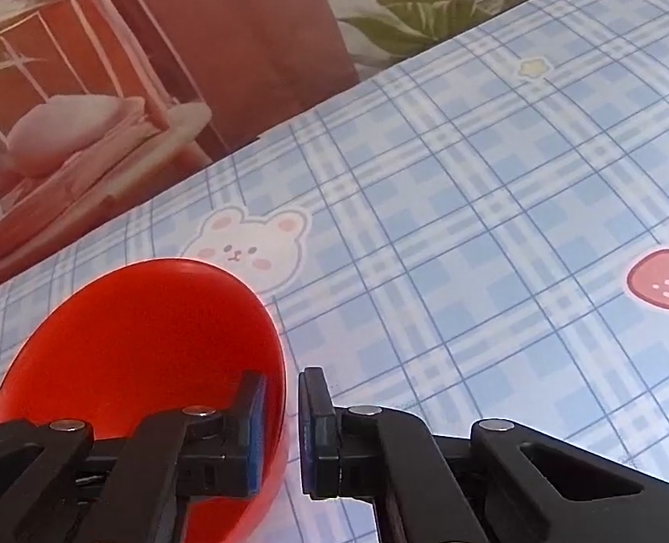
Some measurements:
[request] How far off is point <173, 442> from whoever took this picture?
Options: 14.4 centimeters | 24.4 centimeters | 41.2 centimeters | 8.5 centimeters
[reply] 8.5 centimeters
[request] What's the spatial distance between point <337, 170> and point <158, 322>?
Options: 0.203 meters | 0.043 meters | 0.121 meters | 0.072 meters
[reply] 0.121 meters
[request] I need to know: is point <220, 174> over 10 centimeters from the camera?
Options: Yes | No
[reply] Yes
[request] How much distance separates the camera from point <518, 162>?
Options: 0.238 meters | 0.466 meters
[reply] 0.238 meters
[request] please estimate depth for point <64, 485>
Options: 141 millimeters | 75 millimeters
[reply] 75 millimeters
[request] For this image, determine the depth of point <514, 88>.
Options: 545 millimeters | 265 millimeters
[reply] 265 millimeters
